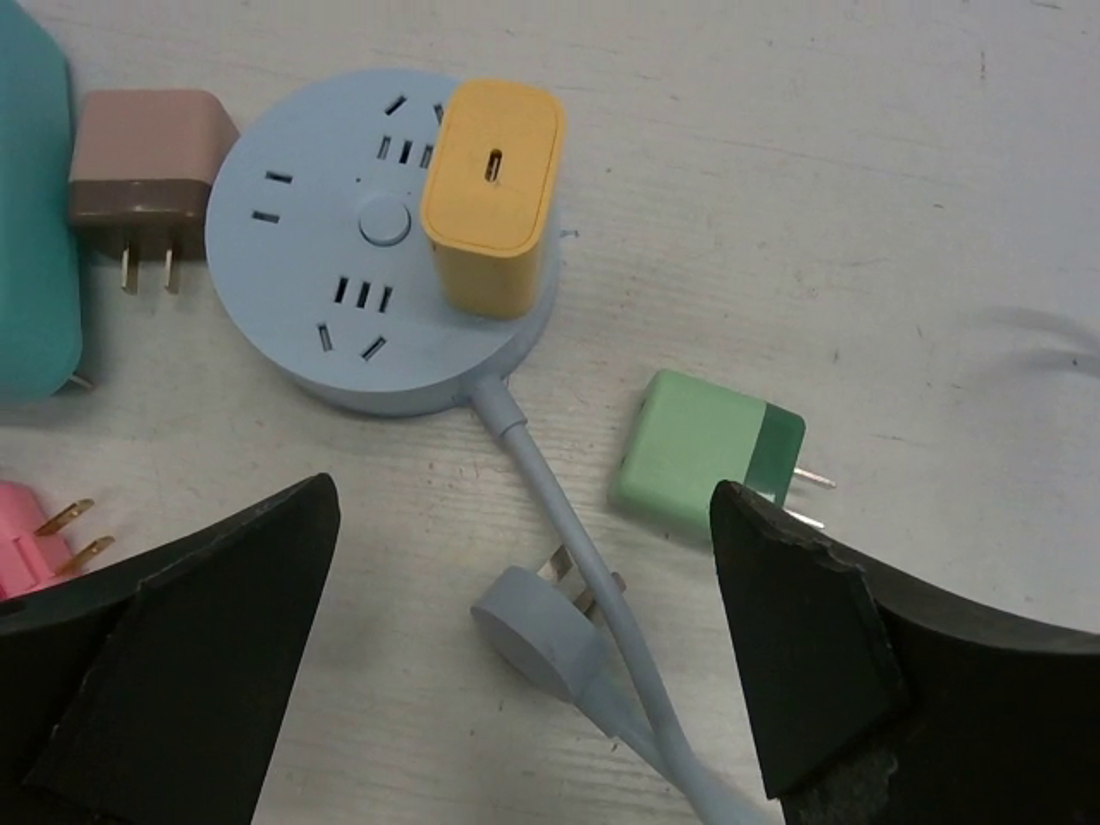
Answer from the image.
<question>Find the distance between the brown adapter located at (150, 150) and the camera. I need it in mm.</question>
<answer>Relative to the camera, the brown adapter located at (150, 150) sits at a depth of 192 mm.</answer>
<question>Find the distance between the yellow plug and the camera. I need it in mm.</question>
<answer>Relative to the camera, the yellow plug sits at a depth of 146 mm.</answer>
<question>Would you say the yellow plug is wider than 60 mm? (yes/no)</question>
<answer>no</answer>
